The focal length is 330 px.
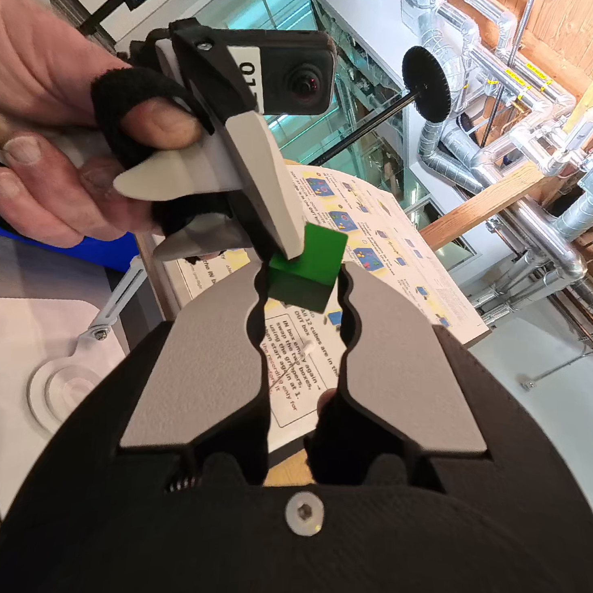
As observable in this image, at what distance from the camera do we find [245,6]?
4.426 m

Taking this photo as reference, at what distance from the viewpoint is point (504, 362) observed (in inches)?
155.97

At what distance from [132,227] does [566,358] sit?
4.903 metres

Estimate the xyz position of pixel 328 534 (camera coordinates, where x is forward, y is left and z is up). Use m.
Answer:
(0.049, -0.005, -0.034)

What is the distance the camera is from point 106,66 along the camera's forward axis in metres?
0.125

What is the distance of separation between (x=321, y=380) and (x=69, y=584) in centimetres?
22.8

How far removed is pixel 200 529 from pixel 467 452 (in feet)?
0.159

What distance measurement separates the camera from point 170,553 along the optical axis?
4.7 centimetres

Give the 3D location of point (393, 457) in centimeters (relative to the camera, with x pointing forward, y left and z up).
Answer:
(6.1, -1.8, -3.0)

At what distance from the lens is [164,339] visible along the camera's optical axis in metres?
0.088

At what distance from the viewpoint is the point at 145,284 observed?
0.541 m

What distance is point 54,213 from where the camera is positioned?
148 millimetres

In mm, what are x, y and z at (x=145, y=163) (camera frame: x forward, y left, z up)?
(120, 55, 49)

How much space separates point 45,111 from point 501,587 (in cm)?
19.9

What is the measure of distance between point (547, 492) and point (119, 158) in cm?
15.7

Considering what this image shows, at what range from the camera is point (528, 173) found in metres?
2.474

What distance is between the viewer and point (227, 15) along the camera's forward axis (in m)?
4.423

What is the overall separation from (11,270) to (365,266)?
0.368m
